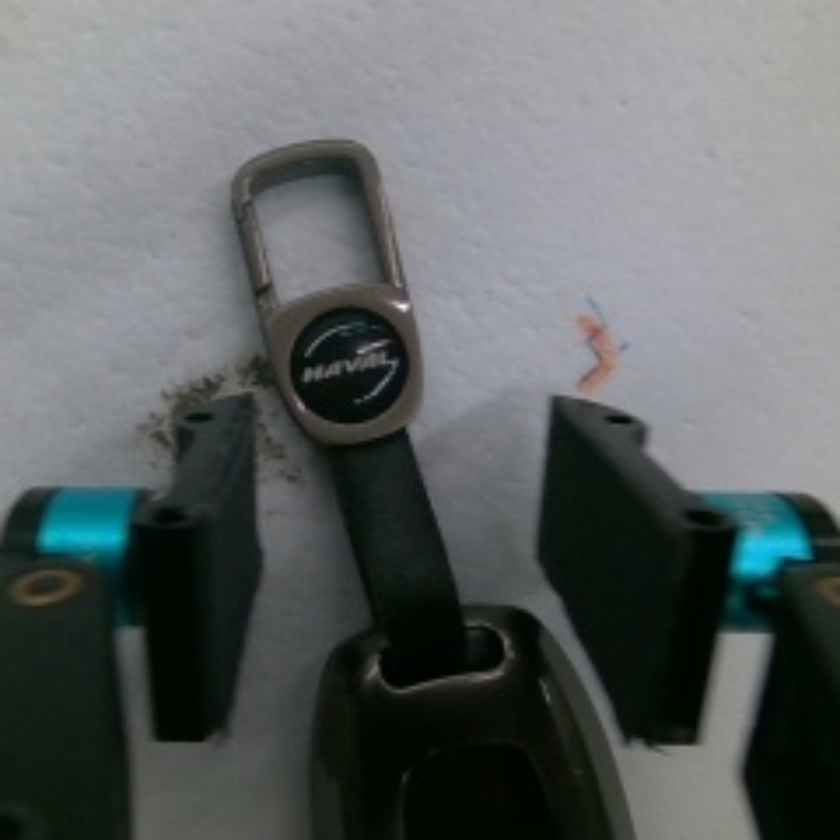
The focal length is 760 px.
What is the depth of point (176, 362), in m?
0.111
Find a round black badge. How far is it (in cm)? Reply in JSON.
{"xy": [351, 365], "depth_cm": 10.3}
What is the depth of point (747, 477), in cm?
11.3
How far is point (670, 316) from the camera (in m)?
0.113
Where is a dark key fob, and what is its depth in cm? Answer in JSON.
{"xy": [467, 757], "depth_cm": 9.2}
